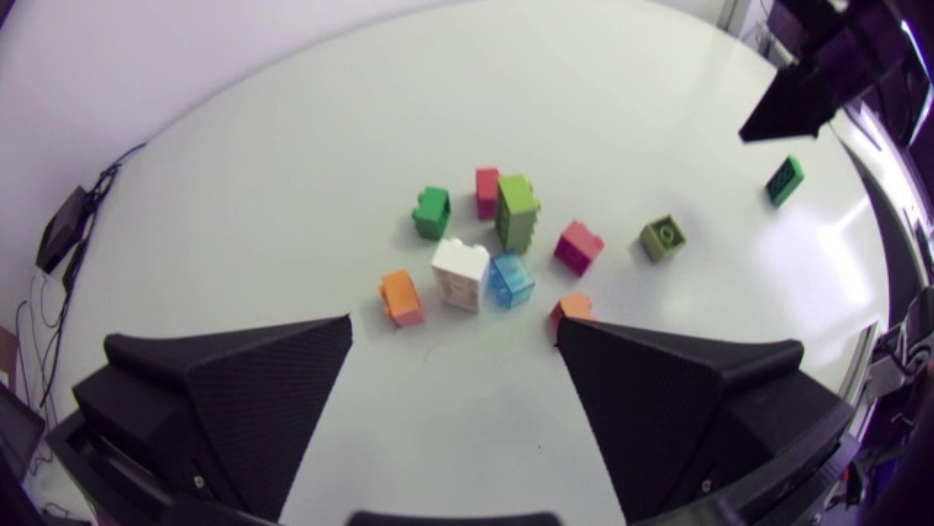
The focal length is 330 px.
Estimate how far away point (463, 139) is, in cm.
33.5
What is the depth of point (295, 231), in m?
0.295
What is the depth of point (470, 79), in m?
0.389
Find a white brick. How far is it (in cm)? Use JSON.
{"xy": [460, 273], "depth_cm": 19.4}
